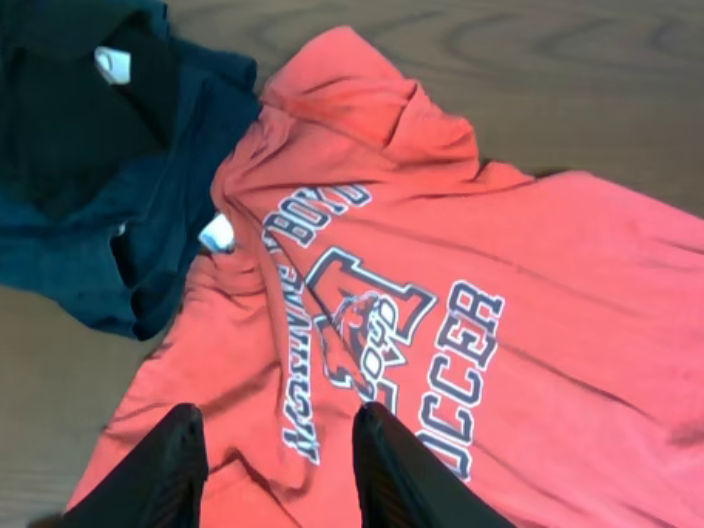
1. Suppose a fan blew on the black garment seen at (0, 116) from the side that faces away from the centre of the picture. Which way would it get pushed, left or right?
right
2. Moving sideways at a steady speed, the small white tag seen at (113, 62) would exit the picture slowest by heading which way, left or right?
right
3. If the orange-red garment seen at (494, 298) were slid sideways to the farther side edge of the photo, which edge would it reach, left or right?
left
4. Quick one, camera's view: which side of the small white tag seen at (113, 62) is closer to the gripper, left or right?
right
